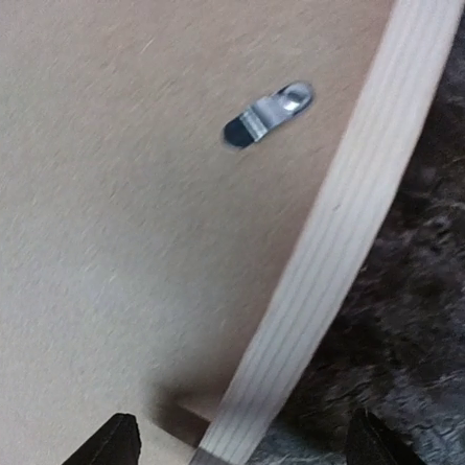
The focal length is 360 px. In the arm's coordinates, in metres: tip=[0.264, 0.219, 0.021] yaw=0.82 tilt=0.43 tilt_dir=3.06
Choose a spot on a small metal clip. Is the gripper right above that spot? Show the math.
Small metal clip: at (264, 115)
Going straight down, the gripper lands at: (243, 432)
Error right in the image ≈ 0.006 m
Error up in the image ≈ 0.085 m
Image right, in the arm's axes = (cos(yaw), sin(yaw)) = (cos(0.82), sin(0.82)) = (0.682, 0.731)
Image up, in the arm's axes = (-sin(yaw), cos(yaw)) = (-0.731, 0.682)
Move = error right × image right + error up × image up = 0.006 × (0.682, 0.731) + 0.085 × (-0.731, 0.682) = (-0.058, 0.062) m
Goal = tip + move = (0.264, 0.219) + (-0.058, 0.062) = (0.206, 0.281) m
Length of the move = √((-0.058)² + 0.062²) = 0.085 m
Lined up (within 0.02 m)? 0.085 ≥ 0.02, so no
